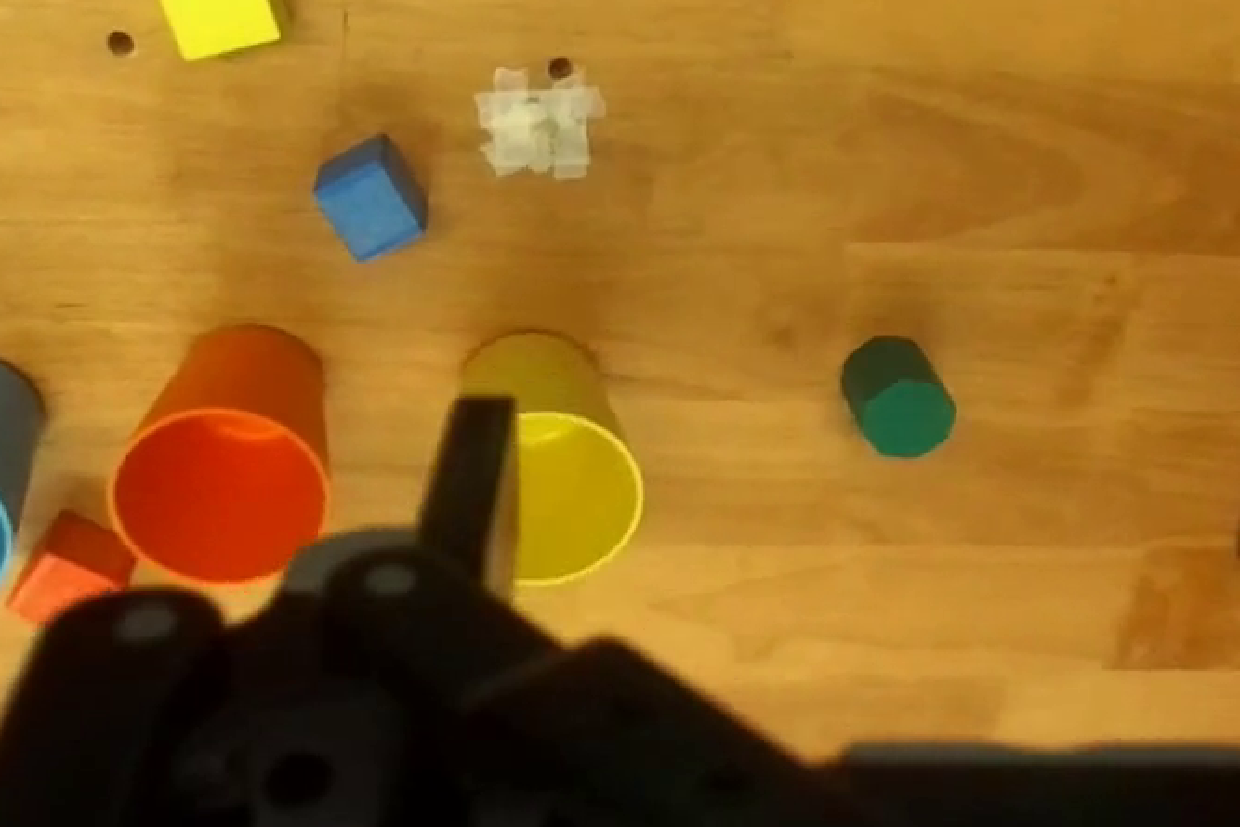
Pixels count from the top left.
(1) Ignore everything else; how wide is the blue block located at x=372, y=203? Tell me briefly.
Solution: 3.6 centimetres wide.
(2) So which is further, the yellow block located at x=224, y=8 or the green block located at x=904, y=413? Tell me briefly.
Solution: The green block.
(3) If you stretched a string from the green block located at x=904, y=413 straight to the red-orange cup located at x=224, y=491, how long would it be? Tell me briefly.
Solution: I get 27.1 centimetres.
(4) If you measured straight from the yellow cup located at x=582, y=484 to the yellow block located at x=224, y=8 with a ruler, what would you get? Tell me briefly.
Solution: I get 22.6 centimetres.
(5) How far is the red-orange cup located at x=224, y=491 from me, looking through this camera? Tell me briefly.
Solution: Roughly 53.6 centimetres.
